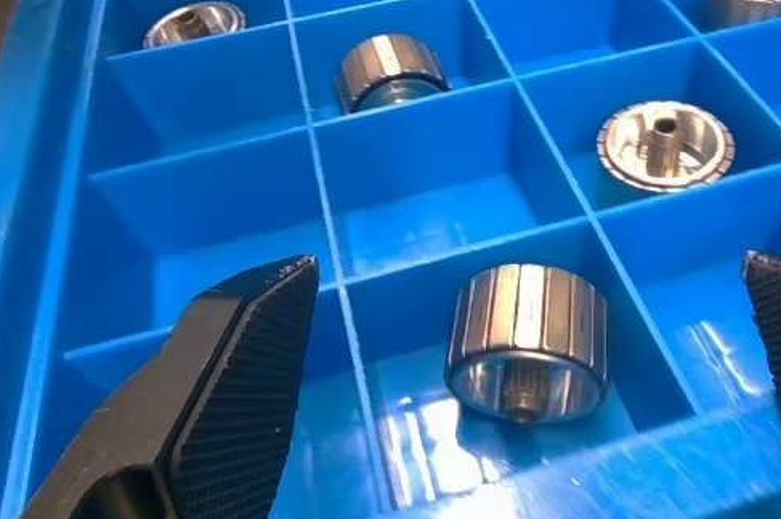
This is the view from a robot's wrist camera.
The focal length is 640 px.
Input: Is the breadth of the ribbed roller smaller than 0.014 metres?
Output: No
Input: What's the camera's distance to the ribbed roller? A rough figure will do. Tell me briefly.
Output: 0.12 metres from the camera.
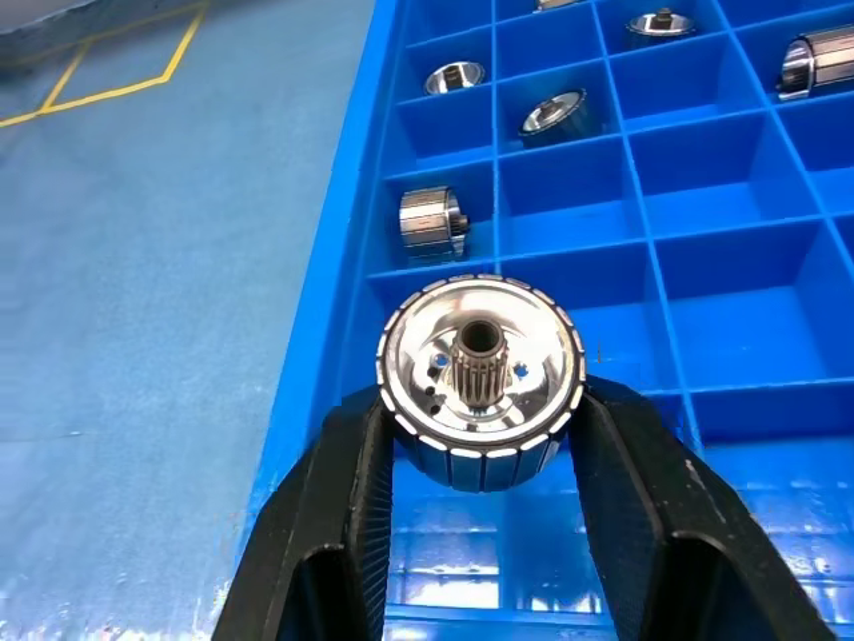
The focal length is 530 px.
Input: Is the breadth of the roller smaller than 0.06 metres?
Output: Yes
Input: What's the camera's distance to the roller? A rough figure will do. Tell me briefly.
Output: 0.09 metres from the camera.
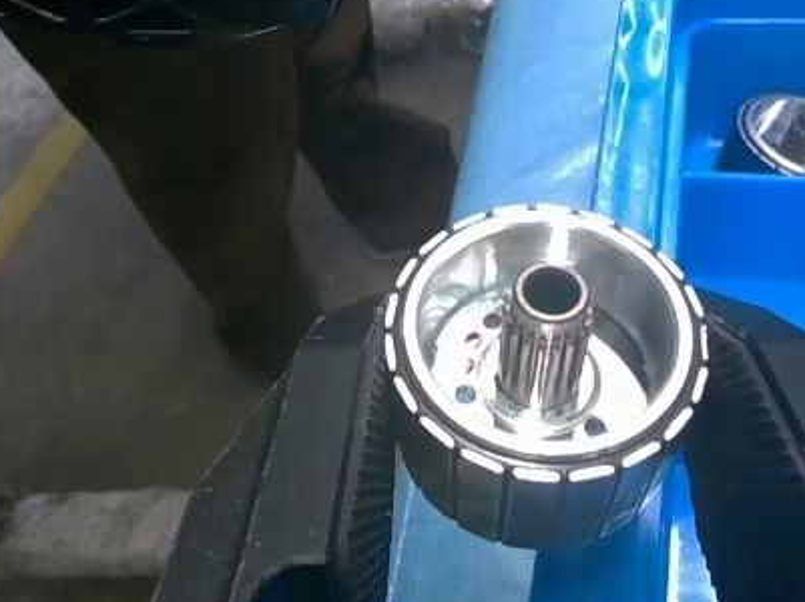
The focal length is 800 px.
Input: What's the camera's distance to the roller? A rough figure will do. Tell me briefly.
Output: 0.08 metres from the camera.
